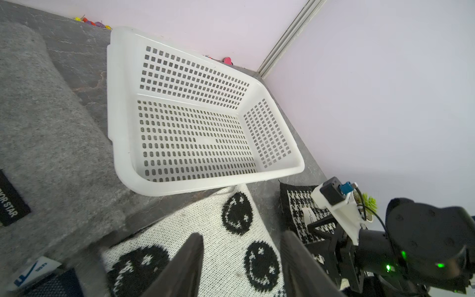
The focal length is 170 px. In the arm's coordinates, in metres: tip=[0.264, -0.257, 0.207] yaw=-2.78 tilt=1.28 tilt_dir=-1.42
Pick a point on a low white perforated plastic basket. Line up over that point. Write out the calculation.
Low white perforated plastic basket: pixel (123, 123)
Going straight down, the gripper lands at: (153, 278)
Gap right in the picture ≈ -0.095 m
Gap up in the picture ≈ 0.113 m
Picture right, in the arm's axes = (cos(yaw), sin(yaw)) = (cos(-2.78), sin(-2.78)) = (-0.935, -0.354)
Picture up, in the arm's axes = (-sin(yaw), cos(yaw)) = (0.354, -0.935)
Move = gap right × picture right + gap up × picture up = -0.095 × (-0.935, -0.354) + 0.113 × (0.354, -0.935) = (0.129, -0.072) m
New position = tip + move = (0.264, -0.257) + (0.129, -0.072) = (0.393, -0.329) m
Distance to move = √(0.129² + (-0.072)²) = 0.148 m
Lined up to begin with (within 0.02 m)? 0.148 ≥ 0.02, so no
